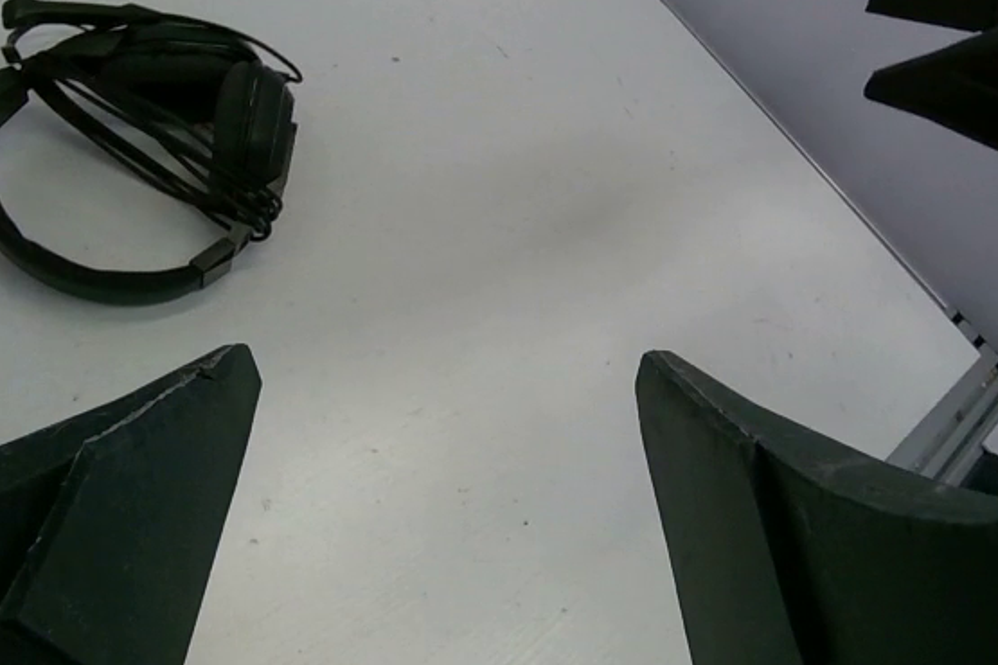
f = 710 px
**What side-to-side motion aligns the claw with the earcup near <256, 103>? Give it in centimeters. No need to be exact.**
Left 12 cm

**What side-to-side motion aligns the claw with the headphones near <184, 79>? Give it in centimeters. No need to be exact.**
Left 16 cm

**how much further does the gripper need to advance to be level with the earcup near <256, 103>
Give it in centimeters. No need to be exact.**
26 cm

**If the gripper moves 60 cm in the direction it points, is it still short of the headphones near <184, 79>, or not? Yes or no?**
No

